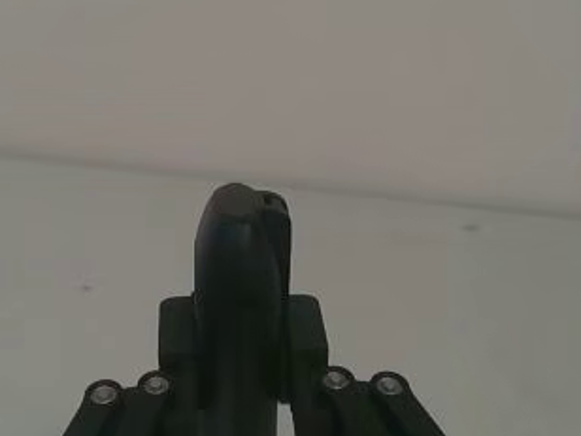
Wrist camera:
Prompt: Which is closest to the camera between the spot at (231, 331) and the spot at (165, 93)?
[a] the spot at (165, 93)
[b] the spot at (231, 331)
Response: [b]

Prompt: Kindly provide the distance between the spot at (231, 331) and the spot at (527, 221).
[a] 63.6 cm
[b] 24.4 cm
[c] 39.4 cm
Response: [c]

Prompt: Of the spot at (212, 435) and the spot at (527, 221), which is a longer way from the camera?
[a] the spot at (527, 221)
[b] the spot at (212, 435)
Response: [a]

Prompt: the depth at the spot at (325, 80)?
[a] 25.0 cm
[b] 52.0 cm
[c] 224.4 cm
[d] 108.0 cm
Response: [b]

Prompt: please estimate depth for the spot at (414, 57)
[a] 23.8 cm
[b] 50.9 cm
[c] 108.9 cm
Response: [b]

Prompt: Depth to the spot at (178, 8), please.
[a] 49.8 cm
[b] 109.1 cm
Response: [a]

Prompt: how far is it the spot at (178, 8) to the spot at (325, 80)
[a] 22.7 cm
[b] 5.7 cm
[c] 11.3 cm
Response: [c]

